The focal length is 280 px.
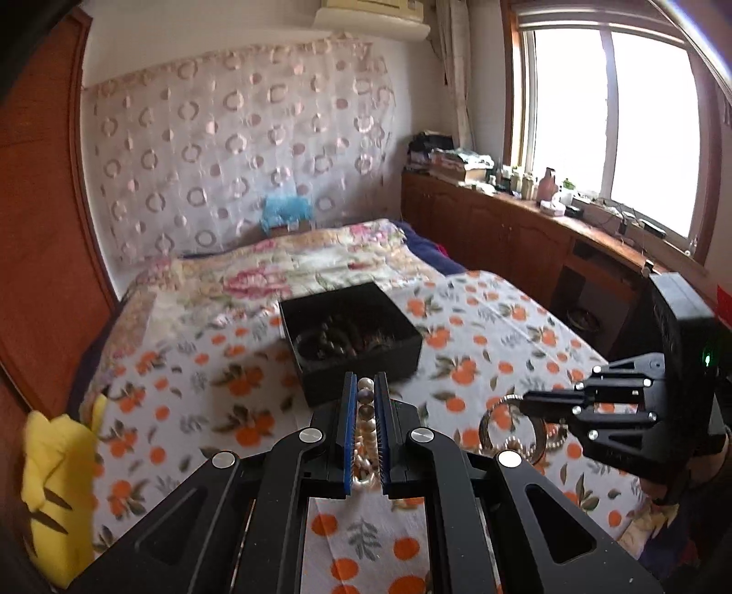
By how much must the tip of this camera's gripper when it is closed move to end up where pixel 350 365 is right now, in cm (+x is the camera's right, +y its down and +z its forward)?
(-1.3, 1.6, 12.6)

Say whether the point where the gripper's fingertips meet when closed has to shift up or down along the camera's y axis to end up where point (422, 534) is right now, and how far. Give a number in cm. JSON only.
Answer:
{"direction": "down", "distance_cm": 14.1}

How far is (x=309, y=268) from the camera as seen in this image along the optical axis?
114.7 cm

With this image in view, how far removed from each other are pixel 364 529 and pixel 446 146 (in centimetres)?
230.2

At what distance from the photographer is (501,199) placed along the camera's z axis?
1361mm

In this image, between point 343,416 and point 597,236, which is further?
point 597,236

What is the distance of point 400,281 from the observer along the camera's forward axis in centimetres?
104.4

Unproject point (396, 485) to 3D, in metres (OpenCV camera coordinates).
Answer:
(0.008, 0.045, 0.062)

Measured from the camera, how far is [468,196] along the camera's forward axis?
1579 mm

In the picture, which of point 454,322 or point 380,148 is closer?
point 454,322

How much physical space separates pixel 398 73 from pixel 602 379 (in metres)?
2.419

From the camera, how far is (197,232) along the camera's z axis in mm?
1724

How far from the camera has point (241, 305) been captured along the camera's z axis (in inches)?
36.08

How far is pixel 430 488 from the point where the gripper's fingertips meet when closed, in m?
0.073

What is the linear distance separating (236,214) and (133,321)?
129.1cm

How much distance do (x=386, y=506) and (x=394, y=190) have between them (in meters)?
2.320

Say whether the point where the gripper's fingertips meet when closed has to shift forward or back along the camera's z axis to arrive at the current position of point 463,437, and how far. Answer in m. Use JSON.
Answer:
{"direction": "forward", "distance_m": 0.111}

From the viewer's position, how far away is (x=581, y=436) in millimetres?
131

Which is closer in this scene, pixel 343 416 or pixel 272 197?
pixel 343 416

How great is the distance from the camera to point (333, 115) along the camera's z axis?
5.476 feet

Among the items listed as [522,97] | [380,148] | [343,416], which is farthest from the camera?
[380,148]

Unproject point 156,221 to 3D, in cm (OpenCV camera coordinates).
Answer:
(-149.2, -63.6, 152.6)

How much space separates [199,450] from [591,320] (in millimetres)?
1814

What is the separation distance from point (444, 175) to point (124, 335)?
6.563 ft

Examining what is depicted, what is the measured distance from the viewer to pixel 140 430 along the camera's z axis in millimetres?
219

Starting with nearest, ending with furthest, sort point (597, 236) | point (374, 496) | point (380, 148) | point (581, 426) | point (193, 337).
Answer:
point (581, 426) < point (374, 496) < point (193, 337) < point (597, 236) < point (380, 148)

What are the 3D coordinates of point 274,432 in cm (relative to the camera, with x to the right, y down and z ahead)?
(-8.8, 11.8, 24.5)
